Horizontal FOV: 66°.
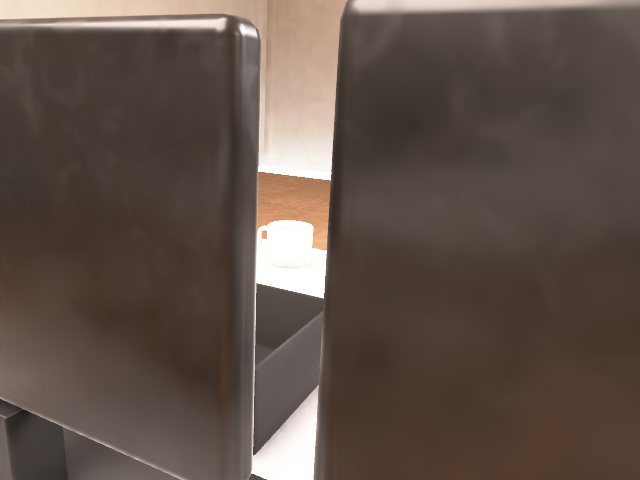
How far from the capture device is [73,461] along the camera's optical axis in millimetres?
492

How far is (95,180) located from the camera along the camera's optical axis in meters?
0.31

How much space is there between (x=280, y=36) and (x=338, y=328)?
28.060 feet

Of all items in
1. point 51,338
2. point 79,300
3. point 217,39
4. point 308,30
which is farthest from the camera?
point 308,30

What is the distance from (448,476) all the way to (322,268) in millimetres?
974

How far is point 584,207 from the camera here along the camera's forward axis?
15.9 centimetres

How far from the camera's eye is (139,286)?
0.31m

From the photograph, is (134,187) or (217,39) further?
(134,187)

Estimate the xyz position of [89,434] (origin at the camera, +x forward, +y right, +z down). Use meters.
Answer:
(0.369, -0.171, 0.145)

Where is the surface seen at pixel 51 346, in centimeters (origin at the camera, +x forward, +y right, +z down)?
(36.4, -19.7, 7.8)

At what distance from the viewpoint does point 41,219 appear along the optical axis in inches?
13.29

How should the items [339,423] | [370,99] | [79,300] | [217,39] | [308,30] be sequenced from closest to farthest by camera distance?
[370,99], [339,423], [217,39], [79,300], [308,30]

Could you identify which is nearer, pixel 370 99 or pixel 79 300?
pixel 370 99

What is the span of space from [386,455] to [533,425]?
0.06m

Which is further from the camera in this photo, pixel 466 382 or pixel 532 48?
pixel 466 382

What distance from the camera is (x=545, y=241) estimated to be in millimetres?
166

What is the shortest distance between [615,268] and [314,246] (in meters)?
3.83

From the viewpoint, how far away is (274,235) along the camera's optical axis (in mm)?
1145

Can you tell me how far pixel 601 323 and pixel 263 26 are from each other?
8.67 metres

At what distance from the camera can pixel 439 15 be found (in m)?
0.17

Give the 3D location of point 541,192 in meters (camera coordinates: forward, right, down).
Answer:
(0.163, 0.073, -0.016)

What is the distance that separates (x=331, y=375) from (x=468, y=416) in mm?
58

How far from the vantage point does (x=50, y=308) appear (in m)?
0.35
